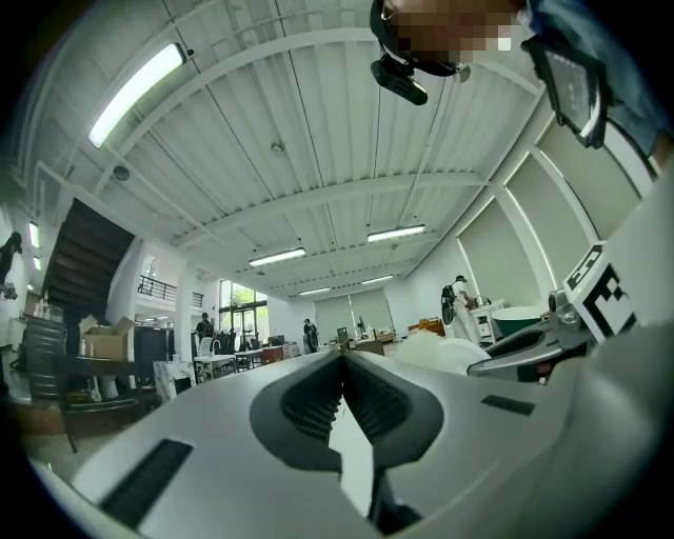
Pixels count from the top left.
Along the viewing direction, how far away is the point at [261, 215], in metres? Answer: About 2.02 metres
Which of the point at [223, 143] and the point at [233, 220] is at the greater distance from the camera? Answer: The point at [233, 220]
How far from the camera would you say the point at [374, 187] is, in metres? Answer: About 1.96 metres
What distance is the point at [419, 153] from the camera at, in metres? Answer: About 1.67 metres
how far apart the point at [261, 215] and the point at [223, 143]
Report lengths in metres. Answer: About 1.02 metres
